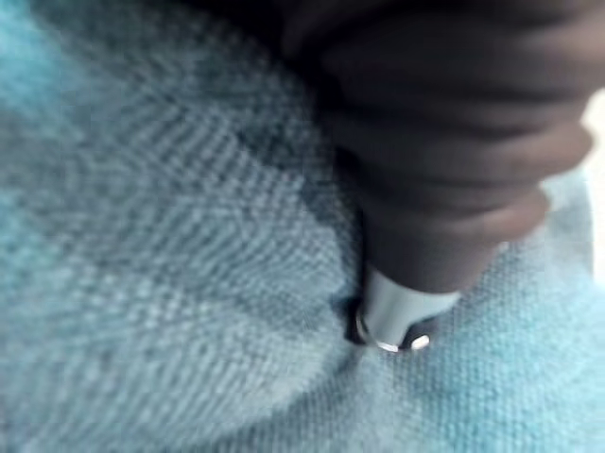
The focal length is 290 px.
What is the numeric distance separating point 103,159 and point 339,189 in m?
0.065

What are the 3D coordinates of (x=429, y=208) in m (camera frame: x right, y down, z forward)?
(0.026, -0.006, 0.061)

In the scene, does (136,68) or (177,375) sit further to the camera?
(177,375)

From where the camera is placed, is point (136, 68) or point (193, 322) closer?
point (136, 68)

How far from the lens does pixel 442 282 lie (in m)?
0.069

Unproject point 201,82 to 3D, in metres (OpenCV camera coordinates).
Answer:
(-0.025, -0.035, 0.065)

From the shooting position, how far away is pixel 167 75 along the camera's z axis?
0.061 m

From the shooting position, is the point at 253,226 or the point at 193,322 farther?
the point at 193,322

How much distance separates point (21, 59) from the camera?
0.238ft

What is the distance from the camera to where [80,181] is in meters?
0.077

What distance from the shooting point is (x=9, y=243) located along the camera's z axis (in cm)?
7.0

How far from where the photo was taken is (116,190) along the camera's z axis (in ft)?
0.260

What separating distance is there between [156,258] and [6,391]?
1.75 inches

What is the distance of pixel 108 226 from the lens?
80 mm

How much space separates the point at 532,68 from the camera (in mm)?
44

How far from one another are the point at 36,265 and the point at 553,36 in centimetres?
11.7

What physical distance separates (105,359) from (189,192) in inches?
2.08

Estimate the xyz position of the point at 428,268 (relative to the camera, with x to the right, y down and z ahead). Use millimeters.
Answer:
(28, 8, 68)

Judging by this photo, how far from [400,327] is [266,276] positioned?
38 mm

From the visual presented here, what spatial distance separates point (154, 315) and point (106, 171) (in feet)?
0.141

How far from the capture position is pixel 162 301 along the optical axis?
8.5 centimetres
